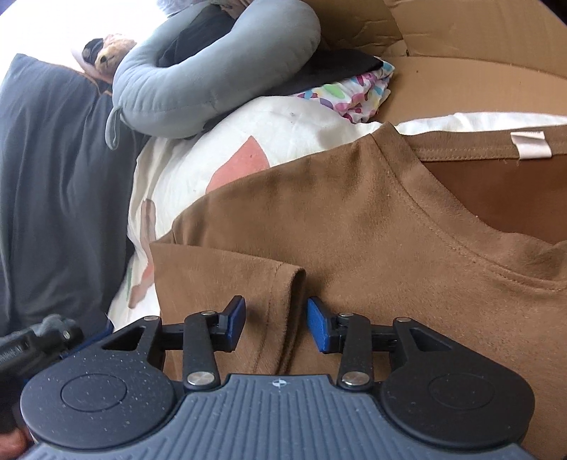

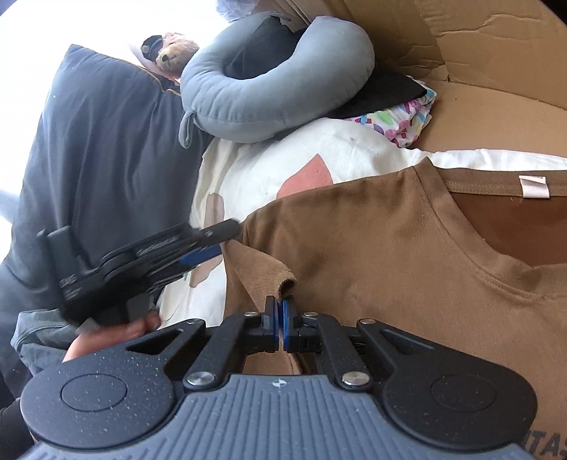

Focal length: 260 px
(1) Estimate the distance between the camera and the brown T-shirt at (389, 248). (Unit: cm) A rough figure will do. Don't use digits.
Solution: Twenty centimetres
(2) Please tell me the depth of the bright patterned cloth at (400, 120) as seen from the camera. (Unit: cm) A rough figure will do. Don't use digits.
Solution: Twenty-seven centimetres
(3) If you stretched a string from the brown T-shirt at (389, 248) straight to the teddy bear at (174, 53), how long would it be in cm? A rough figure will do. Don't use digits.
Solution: Fifty-one centimetres
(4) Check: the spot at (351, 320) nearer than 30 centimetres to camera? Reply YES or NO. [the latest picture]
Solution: YES
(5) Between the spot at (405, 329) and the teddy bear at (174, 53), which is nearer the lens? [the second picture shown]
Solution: The spot at (405, 329)
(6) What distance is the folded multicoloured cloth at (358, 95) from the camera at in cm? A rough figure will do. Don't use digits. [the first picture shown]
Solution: Twenty-three centimetres
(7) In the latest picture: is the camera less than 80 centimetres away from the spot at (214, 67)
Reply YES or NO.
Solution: YES
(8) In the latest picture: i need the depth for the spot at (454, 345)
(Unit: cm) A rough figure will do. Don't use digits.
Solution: Fourteen centimetres
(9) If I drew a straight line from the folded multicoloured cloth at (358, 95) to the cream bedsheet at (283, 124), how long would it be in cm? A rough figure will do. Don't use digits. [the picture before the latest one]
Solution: Nine centimetres
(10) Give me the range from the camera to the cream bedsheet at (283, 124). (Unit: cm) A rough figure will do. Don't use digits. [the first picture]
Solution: Twenty-one centimetres
